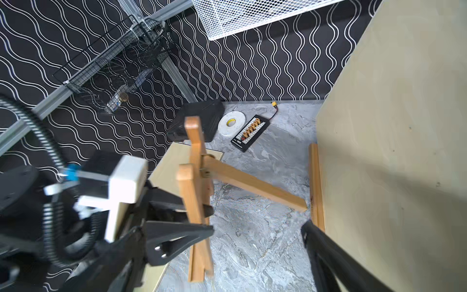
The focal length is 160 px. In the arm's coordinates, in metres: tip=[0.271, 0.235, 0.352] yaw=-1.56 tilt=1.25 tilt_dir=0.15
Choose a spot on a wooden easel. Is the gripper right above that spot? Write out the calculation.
Wooden easel: pixel (205, 168)
Where the gripper would land: (295, 288)
Gap right in the picture ~ -0.048 m
Gap up in the picture ~ 0.086 m
Picture right, in the arm's axes = (cos(yaw), sin(yaw)) = (cos(-1.56), sin(-1.56)) = (0.011, -1.000)
Picture up, in the arm's axes = (-sin(yaw), cos(yaw)) = (1.000, 0.011)
Move = gap right * picture right + gap up * picture up = -0.048 * (0.011, -1.000) + 0.086 * (1.000, 0.011) = (0.085, 0.049) m
Target = tip + move = (0.271, 0.235) + (0.085, 0.049) = (0.356, 0.284) m
Length of the move = sqrt(0.085**2 + 0.049**2) = 0.098 m
Lined up (within 0.02 m)? 0.098 >= 0.02, so no
